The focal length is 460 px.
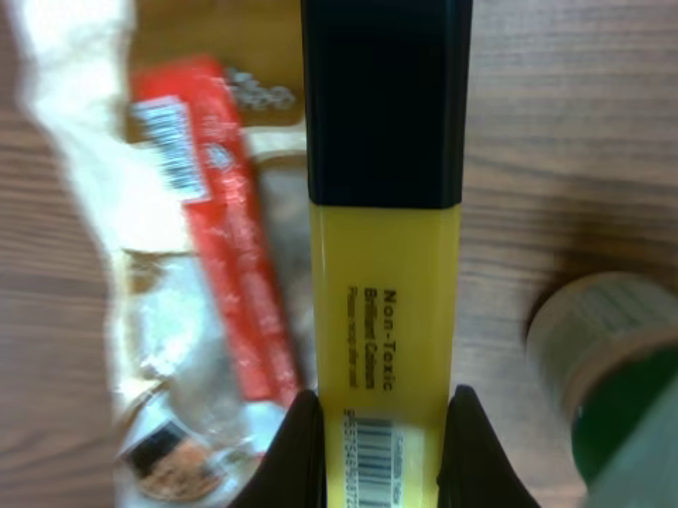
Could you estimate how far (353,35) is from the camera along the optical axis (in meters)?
0.06

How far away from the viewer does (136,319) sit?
191 millimetres

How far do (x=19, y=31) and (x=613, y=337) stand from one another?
0.24m

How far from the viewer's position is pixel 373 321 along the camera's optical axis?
7.3cm

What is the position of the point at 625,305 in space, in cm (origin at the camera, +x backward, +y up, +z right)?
(-15.3, -1.8, 10.1)

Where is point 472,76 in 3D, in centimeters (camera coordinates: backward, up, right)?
(-16.6, 6.5, 4.9)

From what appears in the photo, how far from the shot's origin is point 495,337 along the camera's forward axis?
200 mm

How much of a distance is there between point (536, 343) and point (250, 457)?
13.0 centimetres

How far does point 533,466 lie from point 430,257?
0.664 feet

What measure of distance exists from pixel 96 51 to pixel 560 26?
0.559ft

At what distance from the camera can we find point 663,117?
161 millimetres

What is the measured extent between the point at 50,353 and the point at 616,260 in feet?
0.87

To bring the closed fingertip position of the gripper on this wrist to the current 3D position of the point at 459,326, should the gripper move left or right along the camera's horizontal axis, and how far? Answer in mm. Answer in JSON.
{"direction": "right", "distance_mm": 47}

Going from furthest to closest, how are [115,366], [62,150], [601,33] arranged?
[115,366], [62,150], [601,33]

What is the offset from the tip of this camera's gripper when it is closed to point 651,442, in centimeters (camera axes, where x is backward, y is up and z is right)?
(-0.8, -1.1, 6.8)

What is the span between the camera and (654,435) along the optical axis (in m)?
0.10

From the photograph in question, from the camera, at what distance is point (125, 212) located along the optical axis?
0.18 meters

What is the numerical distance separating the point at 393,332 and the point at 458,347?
0.14 m

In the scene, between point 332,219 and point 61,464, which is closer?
point 332,219

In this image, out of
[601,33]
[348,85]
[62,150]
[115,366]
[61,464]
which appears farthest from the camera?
[61,464]

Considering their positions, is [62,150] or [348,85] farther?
[62,150]

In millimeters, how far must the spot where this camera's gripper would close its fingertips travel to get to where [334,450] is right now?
15

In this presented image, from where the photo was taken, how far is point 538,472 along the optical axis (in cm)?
22.1

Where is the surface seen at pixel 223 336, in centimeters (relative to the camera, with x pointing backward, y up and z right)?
(-18.5, -3.3, -4.5)

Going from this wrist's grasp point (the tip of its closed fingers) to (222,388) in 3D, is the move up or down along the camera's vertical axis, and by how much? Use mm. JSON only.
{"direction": "down", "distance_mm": 21}

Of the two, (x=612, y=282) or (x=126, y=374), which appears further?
(x=126, y=374)

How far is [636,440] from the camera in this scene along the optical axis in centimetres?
10.9
